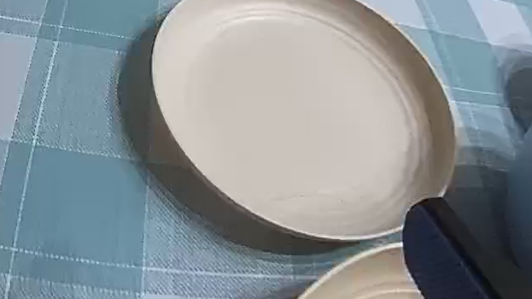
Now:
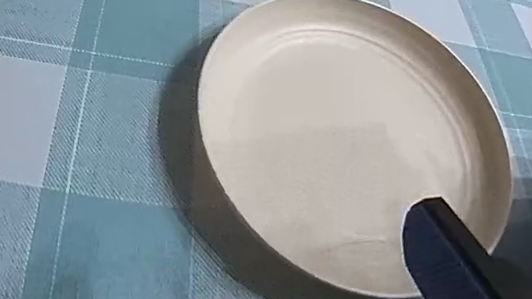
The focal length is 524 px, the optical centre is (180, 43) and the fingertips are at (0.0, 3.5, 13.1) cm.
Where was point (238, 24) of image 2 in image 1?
[191, 0]
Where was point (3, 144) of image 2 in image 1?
out of view
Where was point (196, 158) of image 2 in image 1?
[151, 116]
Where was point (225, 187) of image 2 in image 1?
[179, 143]
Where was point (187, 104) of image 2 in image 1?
[144, 70]
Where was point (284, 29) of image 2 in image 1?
[237, 7]
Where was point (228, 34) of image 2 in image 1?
[181, 8]
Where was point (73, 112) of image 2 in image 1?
[40, 77]
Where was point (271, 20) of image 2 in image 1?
out of view
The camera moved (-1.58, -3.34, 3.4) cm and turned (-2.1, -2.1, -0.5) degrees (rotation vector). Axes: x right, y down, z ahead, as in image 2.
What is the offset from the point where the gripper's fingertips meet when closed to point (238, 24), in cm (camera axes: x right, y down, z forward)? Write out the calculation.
In image 1: (191, 0)
Lens distortion: small
With the camera's turn undone = (191, 0) rotated by (2.1, 2.1, 0.5) degrees = (211, -19)
Shift in y = -19 - 24 = -43 px
Pixels from centre = -19 - 43 = -62 px
Depth = (focal length × move down - pixels from centre × move ahead) / shift = (524 × (-3.34) - (-62) × 3.4) / (-43) = (-1750.16 - (-210.8)) / (-43) = -1539.36 / (-43) = 35.8 cm
Right of the camera = (x - centre x) × depth / focal length = (238 - 180) × 35.8 / 524 = 4.0 cm
Down from the camera = (y - centre y) × depth / focal length = (24 - 43) × 35.8 / 524 = -1.3 cm
Offset = (right, down, depth) - fingertips = (4.0, -1.3, 35.8) - (0.0, 3.5, 13.1) = (4.0, -4.8, 22.7) cm
Between the fingers? no
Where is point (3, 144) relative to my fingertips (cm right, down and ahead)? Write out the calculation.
In image 1: out of view, so can't triangulate
Depth by eye ≈ 29.5 cm
Right of the camera ≈ -10.5 cm
Down from the camera ≈ 6.0 cm
Offset = (right, down, depth) - fingertips = (-10.5, 6.0, 29.5) - (0.0, 3.5, 13.1) = (-10.5, 2.5, 16.4) cm
Between the fingers? no
